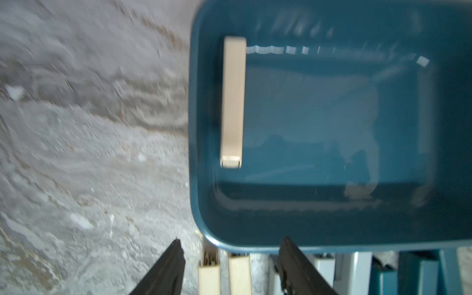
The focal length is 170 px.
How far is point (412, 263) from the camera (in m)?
0.234
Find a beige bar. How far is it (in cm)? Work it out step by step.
Pixel: (235, 43)
Endpoints: (222, 102), (244, 102)
Span in pixels = 244 - 222 = 22 px
Actual span ≈ 2.5 cm
Distance = focal length * actual span / span in pixels = 170 * 2.5 / 22 = 19.3 cm
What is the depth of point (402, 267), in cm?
24.6
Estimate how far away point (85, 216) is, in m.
0.222
